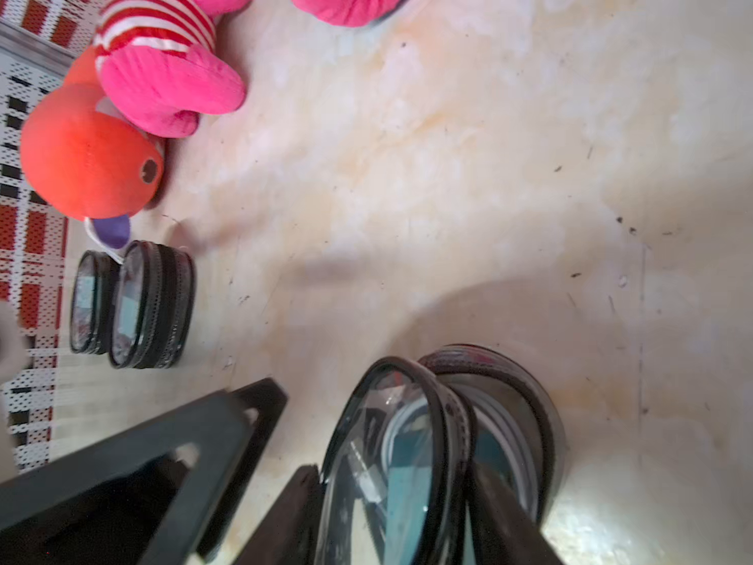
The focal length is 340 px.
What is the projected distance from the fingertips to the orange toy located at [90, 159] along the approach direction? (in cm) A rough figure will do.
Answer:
23 cm.
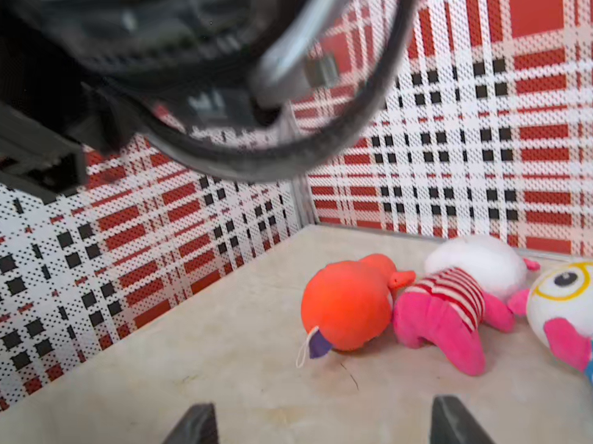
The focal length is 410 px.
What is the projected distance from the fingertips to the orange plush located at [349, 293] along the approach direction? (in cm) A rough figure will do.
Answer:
32 cm.
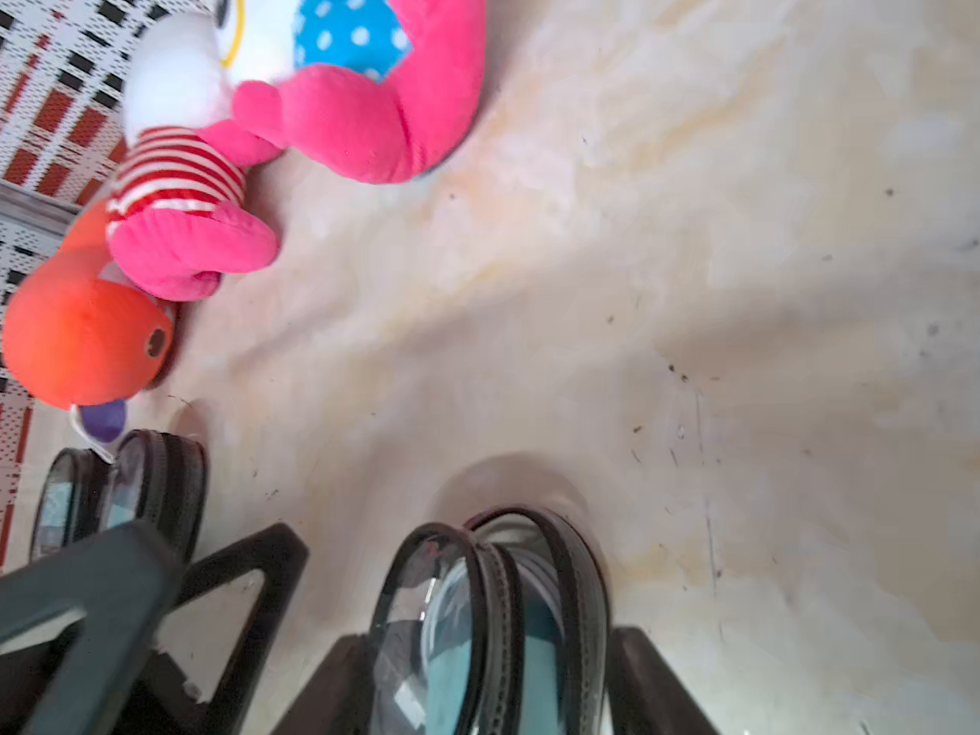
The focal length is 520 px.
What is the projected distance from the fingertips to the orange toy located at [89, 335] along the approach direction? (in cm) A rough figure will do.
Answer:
26 cm.
